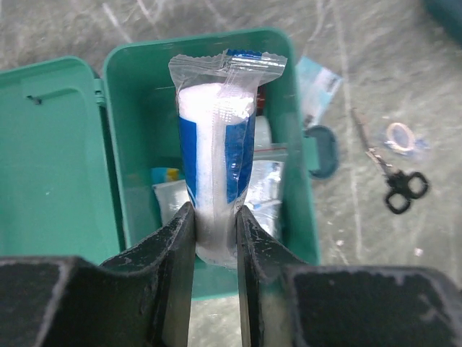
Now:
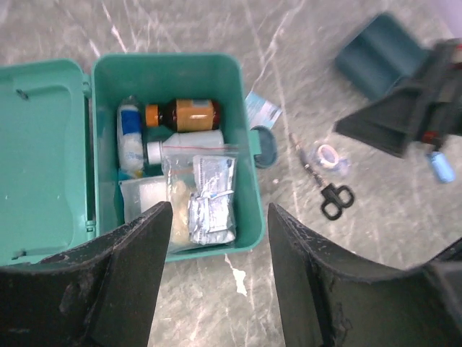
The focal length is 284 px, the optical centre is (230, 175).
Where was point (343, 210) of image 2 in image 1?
[413, 201]
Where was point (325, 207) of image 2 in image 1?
[390, 199]
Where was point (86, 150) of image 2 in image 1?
[110, 172]
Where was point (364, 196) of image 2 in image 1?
[441, 184]
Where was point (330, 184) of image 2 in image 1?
[399, 171]
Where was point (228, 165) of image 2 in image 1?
[274, 170]
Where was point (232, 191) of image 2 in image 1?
[278, 201]
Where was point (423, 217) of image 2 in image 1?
out of view
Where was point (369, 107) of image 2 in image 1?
out of view
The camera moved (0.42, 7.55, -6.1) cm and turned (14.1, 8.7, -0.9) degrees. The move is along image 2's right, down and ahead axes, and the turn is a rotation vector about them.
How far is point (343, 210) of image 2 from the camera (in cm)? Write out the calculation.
Match in image 1: (413, 201)
Lens distortion: small
With the camera's turn undone = (413, 201) rotated by (-14.1, -8.7, 0.9) degrees = (364, 272)
Parallax in y = 272 - 210 = 62 px
Pixels from centre = 272 - 175 = 97 px
Depth = (focal length * move down - pixels from centre * move ahead) / parallax = (284 * 7.55 - 97 * (-6.1)) / 62 = (2144.2 - (-591.7)) / 62 = 2735.9 / 62 = 44.1 cm
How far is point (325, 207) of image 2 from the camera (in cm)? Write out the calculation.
Match in image 1: (390, 199)
Lens distortion: small
With the camera's turn undone = (390, 199) rotated by (-14.1, -8.7, 0.9) degrees = (343, 270)
Parallax in y = 270 - 207 = 63 px
Pixels from centre = 270 - 175 = 95 px
Depth = (focal length * move down - pixels from centre * move ahead) / parallax = (284 * 7.55 - 95 * (-6.1)) / 63 = (2144.2 - (-579.5)) / 63 = 2723.7 / 63 = 43.2 cm
